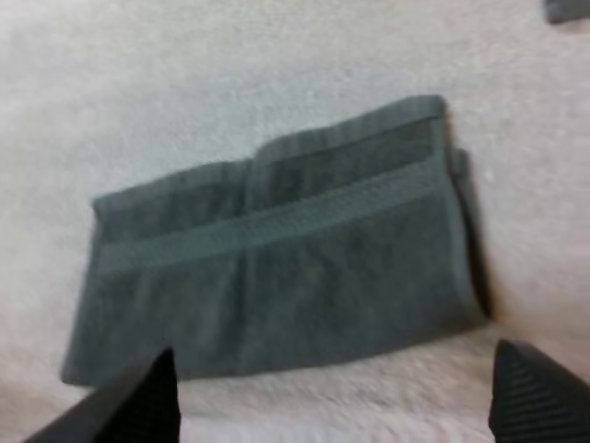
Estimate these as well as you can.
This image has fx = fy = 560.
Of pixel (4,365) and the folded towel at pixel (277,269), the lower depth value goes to the folded towel at pixel (277,269).
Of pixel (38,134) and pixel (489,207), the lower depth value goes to pixel (489,207).
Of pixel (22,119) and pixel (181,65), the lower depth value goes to pixel (181,65).
